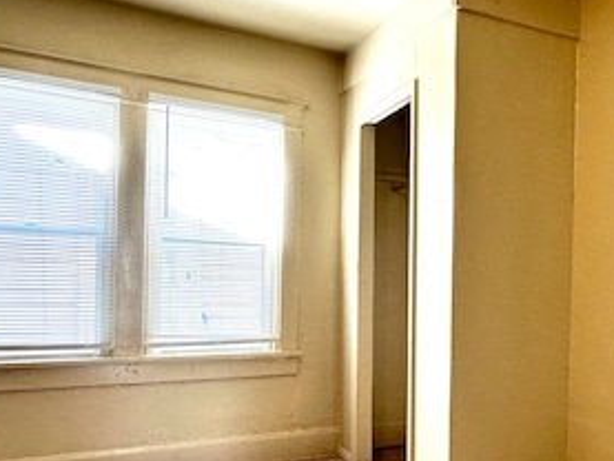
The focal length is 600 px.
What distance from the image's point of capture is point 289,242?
146 inches

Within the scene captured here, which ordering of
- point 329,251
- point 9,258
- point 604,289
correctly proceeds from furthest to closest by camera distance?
1. point 329,251
2. point 9,258
3. point 604,289

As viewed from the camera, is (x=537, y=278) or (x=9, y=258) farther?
(x=9, y=258)

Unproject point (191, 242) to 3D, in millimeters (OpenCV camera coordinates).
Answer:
(-616, 92, 3518)

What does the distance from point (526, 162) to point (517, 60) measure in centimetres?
47

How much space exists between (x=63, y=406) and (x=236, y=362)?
35.6 inches

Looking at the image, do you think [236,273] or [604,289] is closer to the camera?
[604,289]

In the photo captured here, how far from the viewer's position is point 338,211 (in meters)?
3.85

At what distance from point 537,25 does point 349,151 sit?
54.6 inches

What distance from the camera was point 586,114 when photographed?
275 centimetres

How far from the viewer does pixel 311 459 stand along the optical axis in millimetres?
3580

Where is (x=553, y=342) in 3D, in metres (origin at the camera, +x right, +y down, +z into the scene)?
(1.20, 0.55, 2.70)

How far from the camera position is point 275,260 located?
3690 mm

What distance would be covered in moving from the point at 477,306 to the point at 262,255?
149 cm

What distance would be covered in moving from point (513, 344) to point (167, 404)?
1938 mm

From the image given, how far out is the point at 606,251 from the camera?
8.39 ft

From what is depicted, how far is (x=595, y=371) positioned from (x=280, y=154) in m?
2.18

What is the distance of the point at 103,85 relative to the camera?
343 cm

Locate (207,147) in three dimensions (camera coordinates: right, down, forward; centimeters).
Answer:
(-53, -45, 359)

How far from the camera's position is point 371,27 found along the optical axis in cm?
352

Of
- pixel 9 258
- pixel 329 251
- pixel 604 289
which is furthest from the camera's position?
pixel 329 251

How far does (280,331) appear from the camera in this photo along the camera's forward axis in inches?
144

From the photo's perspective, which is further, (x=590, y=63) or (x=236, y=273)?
(x=236, y=273)
